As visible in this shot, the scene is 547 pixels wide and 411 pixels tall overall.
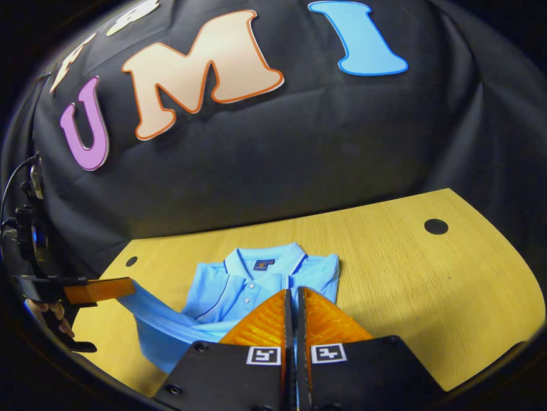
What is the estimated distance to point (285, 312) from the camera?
10.1cm

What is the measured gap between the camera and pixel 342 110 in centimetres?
34.7

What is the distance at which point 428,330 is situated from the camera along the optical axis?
14.7cm

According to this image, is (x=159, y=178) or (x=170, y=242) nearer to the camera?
(x=159, y=178)

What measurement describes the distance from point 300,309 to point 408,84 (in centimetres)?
51.4

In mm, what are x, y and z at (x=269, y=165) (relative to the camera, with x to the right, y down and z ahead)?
(-9, -96, 421)

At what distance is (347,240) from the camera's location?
365 mm

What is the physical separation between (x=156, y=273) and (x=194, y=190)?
10.28 inches

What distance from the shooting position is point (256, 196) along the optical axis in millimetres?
465

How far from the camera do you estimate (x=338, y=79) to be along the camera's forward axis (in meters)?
0.313

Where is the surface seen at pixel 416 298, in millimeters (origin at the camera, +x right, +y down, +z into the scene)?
(200, 155, 200)

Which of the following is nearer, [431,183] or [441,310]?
[441,310]

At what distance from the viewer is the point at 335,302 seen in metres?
0.254

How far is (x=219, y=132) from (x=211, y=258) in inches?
12.42

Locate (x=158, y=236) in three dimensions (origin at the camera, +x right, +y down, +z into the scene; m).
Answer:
(-0.376, 0.113, 0.565)

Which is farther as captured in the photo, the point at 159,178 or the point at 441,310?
the point at 159,178

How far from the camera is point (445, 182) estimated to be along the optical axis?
0.418 m

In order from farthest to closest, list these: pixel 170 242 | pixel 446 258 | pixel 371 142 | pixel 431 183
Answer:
pixel 170 242 → pixel 431 183 → pixel 371 142 → pixel 446 258

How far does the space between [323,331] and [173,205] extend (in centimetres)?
51.4

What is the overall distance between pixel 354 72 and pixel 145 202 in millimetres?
630

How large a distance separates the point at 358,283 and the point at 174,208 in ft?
1.583

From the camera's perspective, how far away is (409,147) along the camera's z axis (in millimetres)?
374

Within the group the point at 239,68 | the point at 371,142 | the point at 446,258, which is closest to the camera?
the point at 446,258
